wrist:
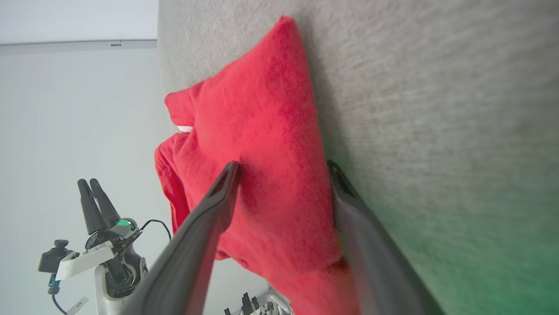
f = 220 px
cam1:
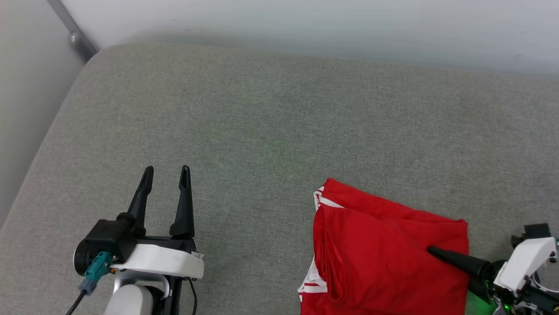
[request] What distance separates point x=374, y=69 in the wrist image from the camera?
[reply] Approx. 67 mm
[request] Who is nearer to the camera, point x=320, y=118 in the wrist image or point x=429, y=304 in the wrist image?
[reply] Point x=429, y=304 in the wrist image
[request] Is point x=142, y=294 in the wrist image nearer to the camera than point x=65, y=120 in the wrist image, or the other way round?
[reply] Point x=142, y=294 in the wrist image
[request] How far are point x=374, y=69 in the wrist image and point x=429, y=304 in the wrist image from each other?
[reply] Approx. 66 mm
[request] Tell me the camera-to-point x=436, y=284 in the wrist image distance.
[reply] Approx. 73 mm
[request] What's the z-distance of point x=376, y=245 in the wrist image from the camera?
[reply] Approx. 66 mm
